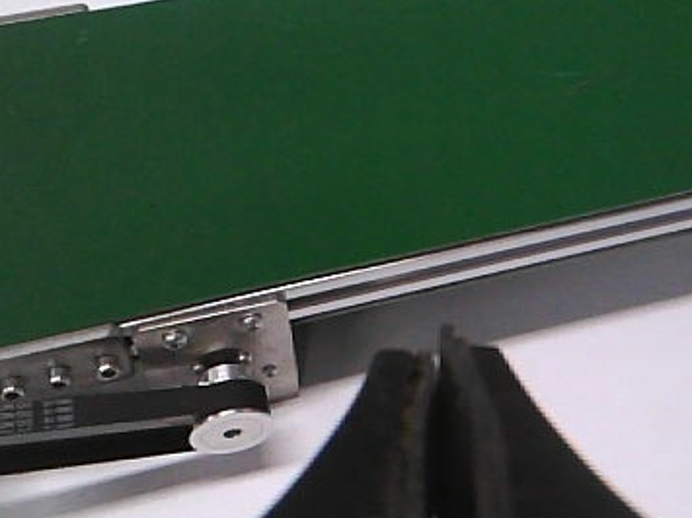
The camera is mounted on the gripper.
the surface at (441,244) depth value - 32 cm
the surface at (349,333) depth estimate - 38 cm
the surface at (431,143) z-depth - 34 cm
